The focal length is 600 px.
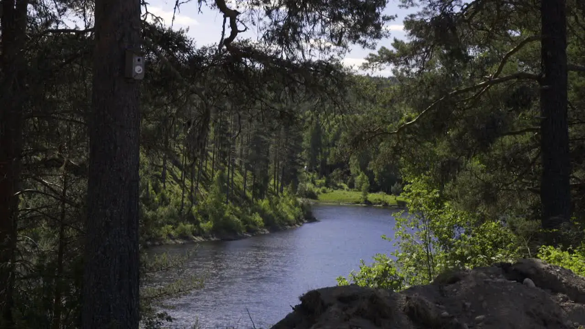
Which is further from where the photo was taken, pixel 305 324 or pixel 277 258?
pixel 277 258

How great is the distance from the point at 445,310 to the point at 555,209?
528 cm

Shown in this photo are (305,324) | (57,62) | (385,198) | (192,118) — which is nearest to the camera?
(305,324)

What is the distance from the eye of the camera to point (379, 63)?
1196cm

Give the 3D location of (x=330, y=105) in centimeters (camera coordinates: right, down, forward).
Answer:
(48, -74, 752)

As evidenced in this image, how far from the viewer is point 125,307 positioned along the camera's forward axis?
5.17m

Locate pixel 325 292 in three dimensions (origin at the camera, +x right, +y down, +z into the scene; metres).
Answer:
(0.28, 1.08, 5.05)

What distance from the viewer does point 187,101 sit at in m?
5.91

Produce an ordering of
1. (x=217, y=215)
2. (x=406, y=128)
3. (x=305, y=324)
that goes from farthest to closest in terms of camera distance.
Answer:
(x=217, y=215) → (x=406, y=128) → (x=305, y=324)

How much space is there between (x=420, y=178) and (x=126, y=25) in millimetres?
8576

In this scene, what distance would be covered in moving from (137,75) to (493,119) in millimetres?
6596

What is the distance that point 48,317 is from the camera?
639 centimetres

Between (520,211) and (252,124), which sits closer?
(252,124)

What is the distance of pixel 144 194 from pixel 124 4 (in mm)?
10809

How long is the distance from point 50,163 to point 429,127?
6.48 metres

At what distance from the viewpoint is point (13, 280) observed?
6582 mm

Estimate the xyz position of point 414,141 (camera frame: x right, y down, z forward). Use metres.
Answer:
(2.35, -0.45, 11.53)

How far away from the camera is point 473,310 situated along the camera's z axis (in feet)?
15.6

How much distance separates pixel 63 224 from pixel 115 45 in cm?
325

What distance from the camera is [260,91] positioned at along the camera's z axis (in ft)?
23.9

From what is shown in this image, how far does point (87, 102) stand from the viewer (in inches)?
293

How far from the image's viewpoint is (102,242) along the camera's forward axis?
16.8 feet

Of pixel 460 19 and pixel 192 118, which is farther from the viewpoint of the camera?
pixel 460 19
